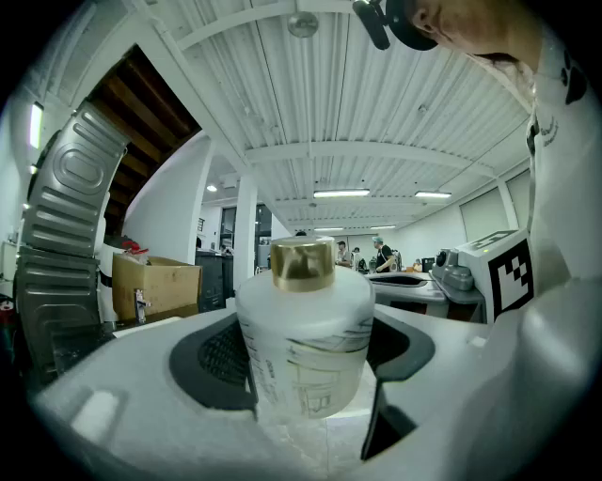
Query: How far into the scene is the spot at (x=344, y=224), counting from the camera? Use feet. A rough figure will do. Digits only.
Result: 16
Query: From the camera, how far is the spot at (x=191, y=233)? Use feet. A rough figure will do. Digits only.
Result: 4
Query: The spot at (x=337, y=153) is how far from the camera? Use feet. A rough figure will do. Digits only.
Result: 6
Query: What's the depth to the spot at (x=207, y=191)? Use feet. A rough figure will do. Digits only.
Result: 21
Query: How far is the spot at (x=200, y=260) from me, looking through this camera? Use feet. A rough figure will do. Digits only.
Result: 5
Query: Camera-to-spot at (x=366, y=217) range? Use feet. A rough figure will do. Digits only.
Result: 16
